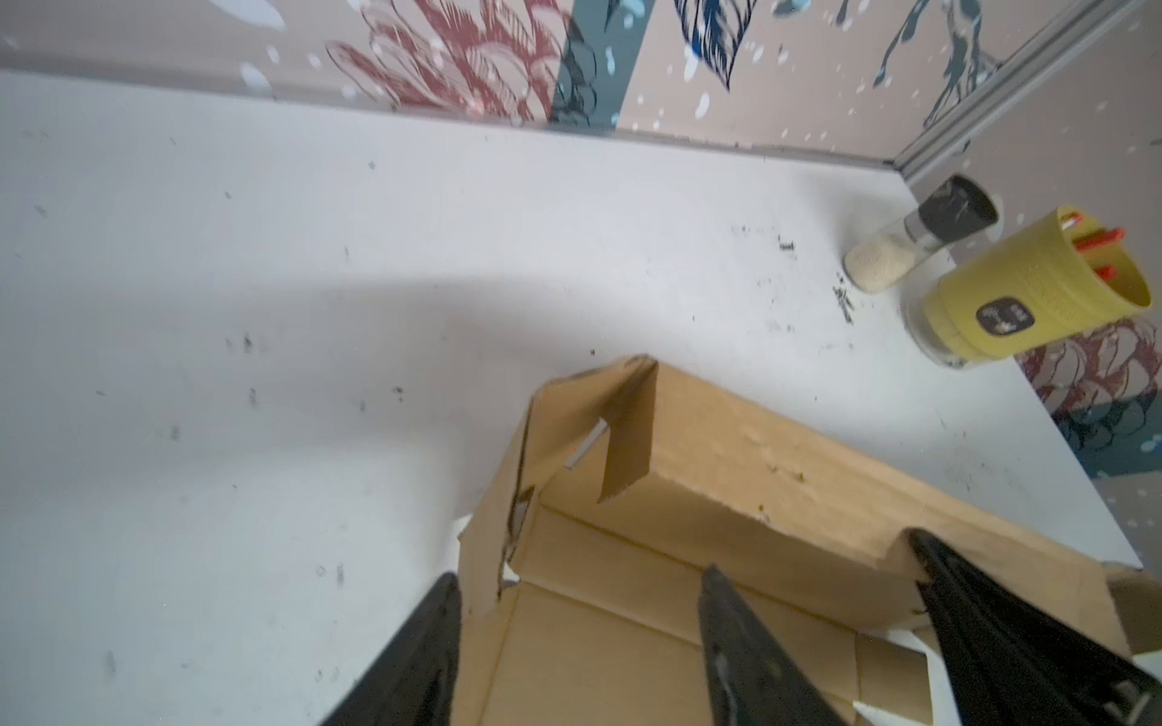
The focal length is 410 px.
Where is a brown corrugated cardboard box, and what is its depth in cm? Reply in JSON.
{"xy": [704, 482], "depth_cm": 16.0}
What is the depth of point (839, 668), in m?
0.31
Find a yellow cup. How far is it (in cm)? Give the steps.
Pixel: (1023, 296)
Edges: (1005, 239), (1041, 344)
Apparent span = √((1041 − 1005)² + (344 − 239)²) = 111 px
Actual span ≈ 10.9 cm
Distance from the camera = focal length × actual span / apparent span = 410 × 10.9 / 111 = 40.3 cm
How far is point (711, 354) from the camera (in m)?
0.39
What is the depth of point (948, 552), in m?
0.18
